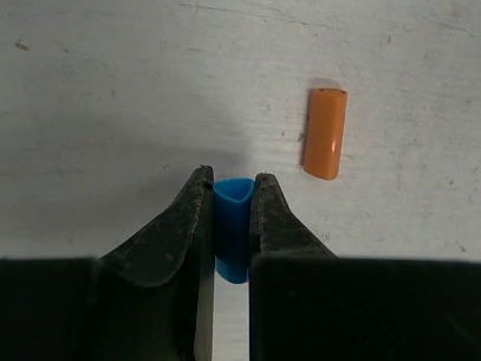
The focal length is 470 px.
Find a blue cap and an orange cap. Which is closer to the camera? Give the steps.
Blue cap: at (232, 213), depth ≈ 12.8 cm
Orange cap: at (324, 133), depth ≈ 16.0 cm
Depths: 12.8 < 16.0
Closer to the camera: blue cap
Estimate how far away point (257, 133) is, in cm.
16.3
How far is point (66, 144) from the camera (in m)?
0.150
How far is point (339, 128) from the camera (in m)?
0.159
